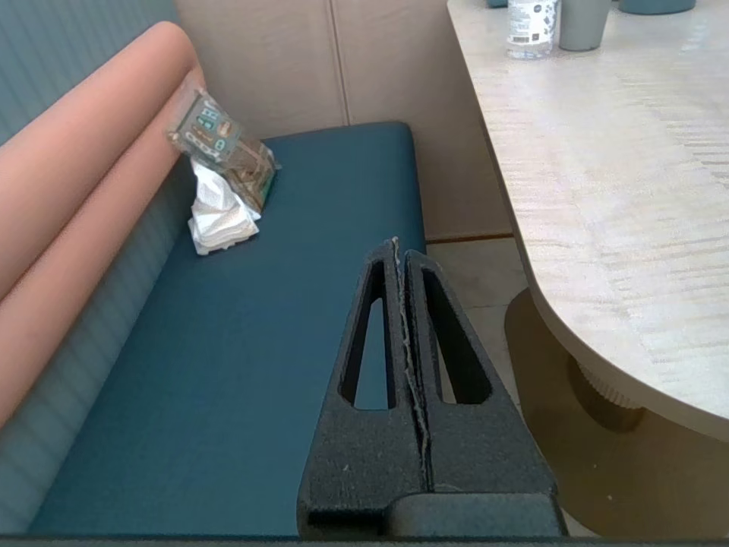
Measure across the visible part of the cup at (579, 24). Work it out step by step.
True size ≈ 6.3 cm
Opposite edges: (560, 24), (604, 26)
Size in the image = sqrt((604 - 560)^2 + (26 - 24)^2) = 44 px
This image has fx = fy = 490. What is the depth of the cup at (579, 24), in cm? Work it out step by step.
Distance = focal length * true size / size in the image = 490 * 6.3 / 44 = 70.2 cm
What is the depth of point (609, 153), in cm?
51.0
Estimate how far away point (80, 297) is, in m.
0.707
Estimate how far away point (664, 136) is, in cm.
52.2
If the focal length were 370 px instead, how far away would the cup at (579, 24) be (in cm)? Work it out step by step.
Distance = focal length * true size / size in the image = 370 * 6.3 / 44 = 53.0 cm
